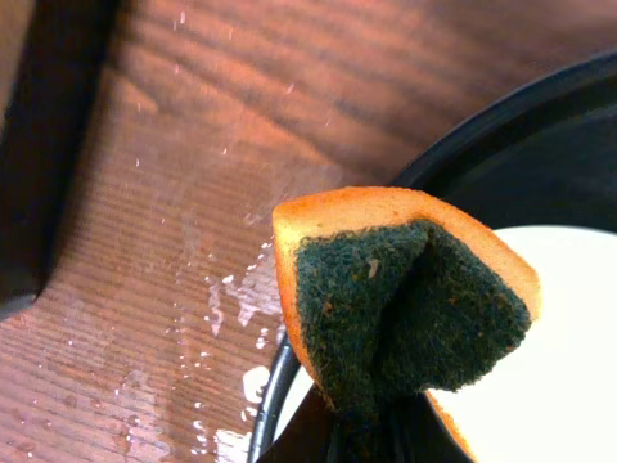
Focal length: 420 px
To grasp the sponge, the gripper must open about 4.0 cm.
